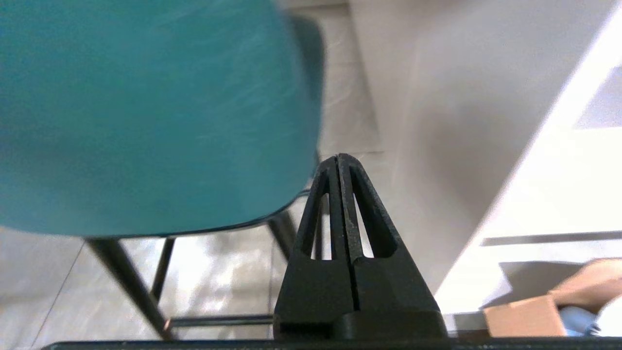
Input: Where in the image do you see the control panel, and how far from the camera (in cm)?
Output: Not in the image
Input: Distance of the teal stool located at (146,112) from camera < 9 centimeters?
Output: Nope
